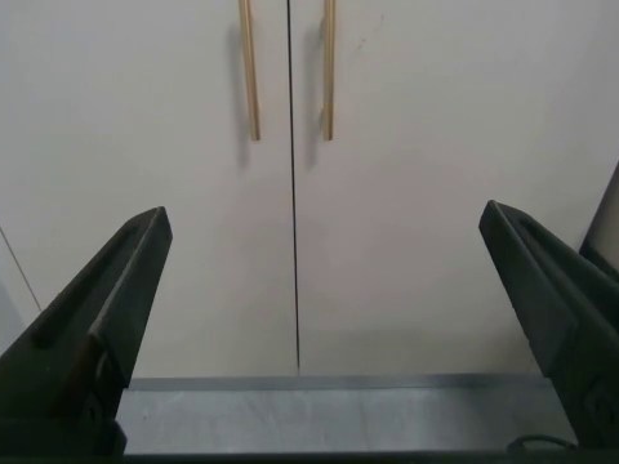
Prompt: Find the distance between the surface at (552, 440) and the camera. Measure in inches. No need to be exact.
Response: Around 30 in.

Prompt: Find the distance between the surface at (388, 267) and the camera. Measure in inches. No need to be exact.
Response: Around 24 in.

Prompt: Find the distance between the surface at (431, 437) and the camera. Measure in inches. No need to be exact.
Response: Around 31 in.

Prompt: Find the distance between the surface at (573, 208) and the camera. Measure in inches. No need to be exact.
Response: Around 22 in.

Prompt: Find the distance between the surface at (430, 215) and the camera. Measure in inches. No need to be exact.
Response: Around 22 in.

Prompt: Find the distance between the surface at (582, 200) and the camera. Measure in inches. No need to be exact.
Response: Around 22 in.

